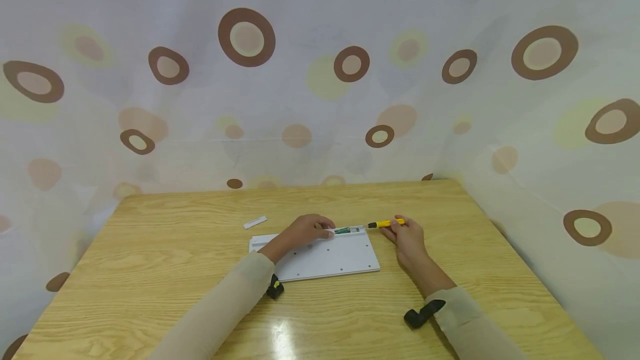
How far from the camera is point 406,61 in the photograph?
0.508 m

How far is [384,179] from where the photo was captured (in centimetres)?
75.7

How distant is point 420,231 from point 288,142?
38.7 cm

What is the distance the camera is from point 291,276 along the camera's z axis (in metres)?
0.513

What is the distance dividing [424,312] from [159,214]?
2.157 ft

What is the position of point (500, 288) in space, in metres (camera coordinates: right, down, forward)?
(0.379, 0.242, 0.503)

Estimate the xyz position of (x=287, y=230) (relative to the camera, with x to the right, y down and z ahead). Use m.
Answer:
(-0.055, 0.116, 0.519)

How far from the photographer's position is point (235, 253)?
56.9 centimetres

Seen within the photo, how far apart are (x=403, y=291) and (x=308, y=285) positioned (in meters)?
0.195

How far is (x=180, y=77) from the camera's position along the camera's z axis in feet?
1.590

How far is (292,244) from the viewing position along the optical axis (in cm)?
51.2

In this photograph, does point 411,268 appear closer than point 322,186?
Yes

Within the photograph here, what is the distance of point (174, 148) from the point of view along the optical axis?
0.605 m

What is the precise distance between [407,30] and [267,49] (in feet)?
0.884

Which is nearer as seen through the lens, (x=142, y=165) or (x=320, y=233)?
(x=320, y=233)

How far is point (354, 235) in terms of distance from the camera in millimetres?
588

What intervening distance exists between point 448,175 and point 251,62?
65.9 centimetres

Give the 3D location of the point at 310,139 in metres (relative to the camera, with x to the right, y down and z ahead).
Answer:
(-0.008, -0.118, 0.629)

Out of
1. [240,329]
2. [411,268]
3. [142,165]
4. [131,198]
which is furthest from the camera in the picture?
[131,198]

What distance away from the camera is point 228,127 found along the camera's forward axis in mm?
585

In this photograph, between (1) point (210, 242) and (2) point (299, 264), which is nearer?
(2) point (299, 264)

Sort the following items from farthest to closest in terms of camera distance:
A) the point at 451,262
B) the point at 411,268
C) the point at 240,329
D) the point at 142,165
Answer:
the point at 142,165 > the point at 451,262 > the point at 411,268 > the point at 240,329

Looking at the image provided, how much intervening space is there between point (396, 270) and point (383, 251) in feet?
0.169
